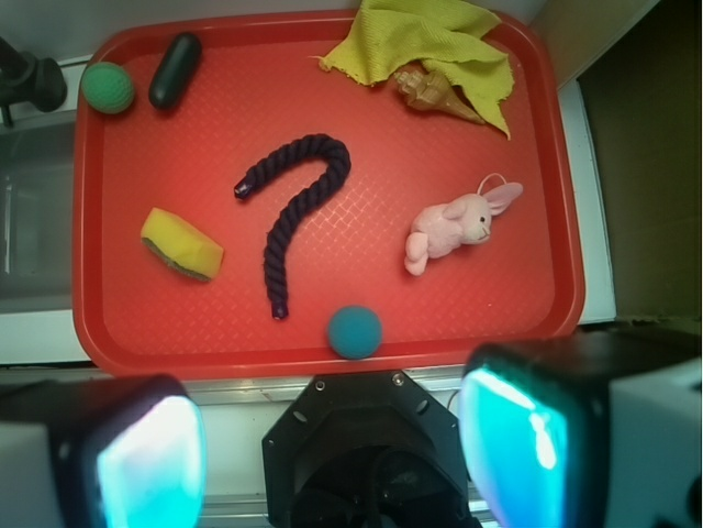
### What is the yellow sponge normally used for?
It is normally used for scrubbing and cleaning dishes or surfaces.

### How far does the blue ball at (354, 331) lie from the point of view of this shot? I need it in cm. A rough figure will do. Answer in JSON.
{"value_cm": 27}

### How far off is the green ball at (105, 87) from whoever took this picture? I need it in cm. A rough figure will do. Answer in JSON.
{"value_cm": 28}

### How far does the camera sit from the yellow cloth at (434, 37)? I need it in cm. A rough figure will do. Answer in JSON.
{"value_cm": 29}

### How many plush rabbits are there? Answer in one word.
One

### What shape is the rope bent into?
It is bent into a hook, like a cane or question mark.

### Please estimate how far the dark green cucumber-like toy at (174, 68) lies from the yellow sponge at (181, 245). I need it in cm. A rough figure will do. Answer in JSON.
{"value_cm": 15}

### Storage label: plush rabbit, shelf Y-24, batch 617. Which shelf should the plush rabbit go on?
Shelf Y-24

